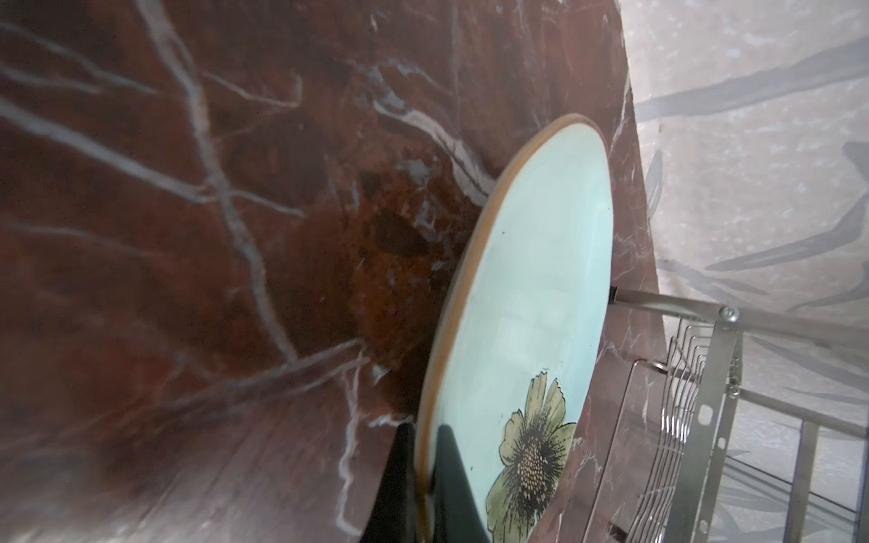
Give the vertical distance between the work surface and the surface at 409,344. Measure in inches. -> 0.0
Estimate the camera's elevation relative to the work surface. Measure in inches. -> 3.9
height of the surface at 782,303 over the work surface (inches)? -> 4.1
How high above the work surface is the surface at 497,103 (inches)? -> 0.0
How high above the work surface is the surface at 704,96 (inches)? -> 1.5
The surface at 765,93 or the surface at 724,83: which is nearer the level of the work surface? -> surface at 724,83
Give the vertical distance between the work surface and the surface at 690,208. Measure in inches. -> 1.0
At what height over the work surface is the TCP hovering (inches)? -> 1.4
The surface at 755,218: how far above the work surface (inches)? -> 2.9
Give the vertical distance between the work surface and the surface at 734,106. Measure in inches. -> 2.2
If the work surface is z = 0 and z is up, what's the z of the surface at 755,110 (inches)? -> 2.7
